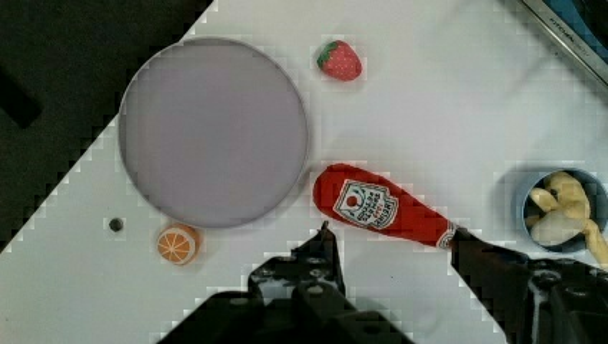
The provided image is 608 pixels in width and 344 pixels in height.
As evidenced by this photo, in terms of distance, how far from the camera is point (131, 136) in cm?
56.3

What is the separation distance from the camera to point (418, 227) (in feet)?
1.757

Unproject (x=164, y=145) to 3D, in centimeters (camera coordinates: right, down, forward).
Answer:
(-18.8, -2.8, 56.9)

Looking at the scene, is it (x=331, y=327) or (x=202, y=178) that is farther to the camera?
(x=202, y=178)

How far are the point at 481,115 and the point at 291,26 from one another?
0.916 ft

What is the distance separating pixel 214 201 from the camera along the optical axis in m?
0.574

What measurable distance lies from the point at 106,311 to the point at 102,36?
94.7 centimetres

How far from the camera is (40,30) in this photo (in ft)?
4.103

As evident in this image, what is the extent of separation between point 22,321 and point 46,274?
0.067m

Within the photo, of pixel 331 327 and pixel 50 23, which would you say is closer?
pixel 331 327

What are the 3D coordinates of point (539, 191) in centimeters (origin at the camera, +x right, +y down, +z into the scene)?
(29.5, 3.1, 57.2)

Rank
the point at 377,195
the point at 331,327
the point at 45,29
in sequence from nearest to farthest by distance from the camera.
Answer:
the point at 331,327, the point at 377,195, the point at 45,29

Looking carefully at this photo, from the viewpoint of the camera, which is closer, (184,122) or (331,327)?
(331,327)

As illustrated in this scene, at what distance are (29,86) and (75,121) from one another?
159mm

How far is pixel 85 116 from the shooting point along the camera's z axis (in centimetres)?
126.0

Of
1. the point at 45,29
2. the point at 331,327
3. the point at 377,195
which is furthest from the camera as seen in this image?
the point at 45,29

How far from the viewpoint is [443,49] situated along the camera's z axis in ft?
1.955

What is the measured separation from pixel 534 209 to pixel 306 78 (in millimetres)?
350

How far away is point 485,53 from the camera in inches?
23.58

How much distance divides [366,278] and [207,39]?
14.48 inches

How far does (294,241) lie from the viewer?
0.579m

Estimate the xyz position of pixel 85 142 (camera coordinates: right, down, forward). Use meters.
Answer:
(-0.639, -0.070, 1.260)

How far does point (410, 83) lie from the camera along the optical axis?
59.2 centimetres
